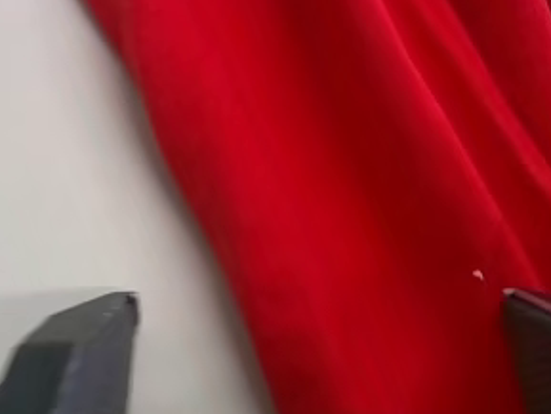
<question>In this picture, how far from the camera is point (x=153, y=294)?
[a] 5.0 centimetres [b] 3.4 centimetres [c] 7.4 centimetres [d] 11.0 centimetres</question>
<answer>d</answer>
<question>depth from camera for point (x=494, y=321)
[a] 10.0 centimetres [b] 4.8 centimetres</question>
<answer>a</answer>
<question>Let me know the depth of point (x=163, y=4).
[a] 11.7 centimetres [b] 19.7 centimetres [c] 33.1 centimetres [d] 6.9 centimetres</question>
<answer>a</answer>
